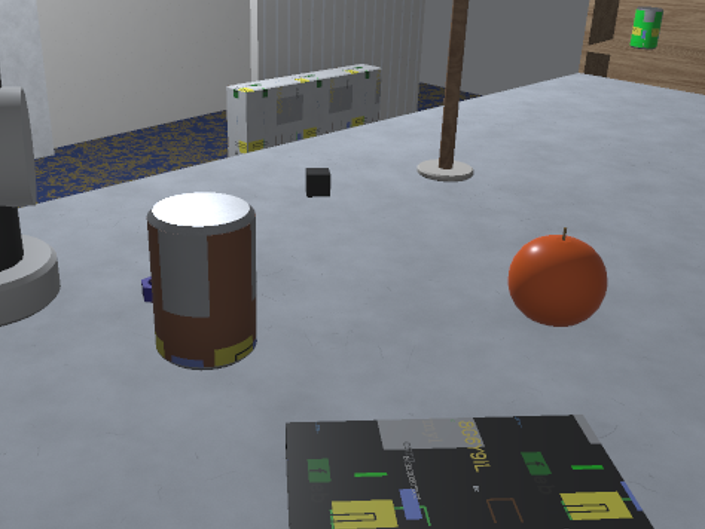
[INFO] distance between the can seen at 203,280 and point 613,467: 278 mm
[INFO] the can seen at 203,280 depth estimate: 523 mm
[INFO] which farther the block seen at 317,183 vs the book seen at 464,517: the block
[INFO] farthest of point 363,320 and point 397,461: point 363,320
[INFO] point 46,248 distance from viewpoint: 650 mm
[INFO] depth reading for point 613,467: 447 mm
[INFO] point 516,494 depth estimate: 423 mm
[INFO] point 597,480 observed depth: 436 mm
